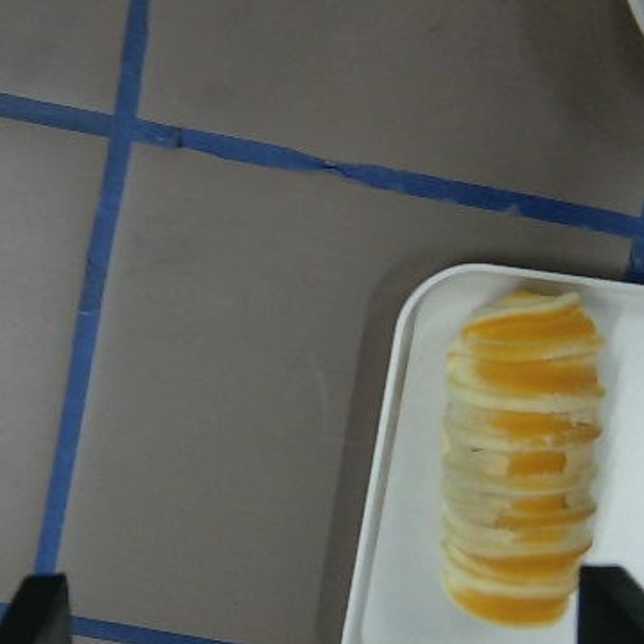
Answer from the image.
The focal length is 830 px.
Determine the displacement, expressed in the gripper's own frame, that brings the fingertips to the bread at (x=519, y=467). Right: 3.8 inches; down: 1.4 inches; forward: 7.4 inches.
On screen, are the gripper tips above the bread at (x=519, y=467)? No.
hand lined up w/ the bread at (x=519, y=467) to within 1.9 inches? No.
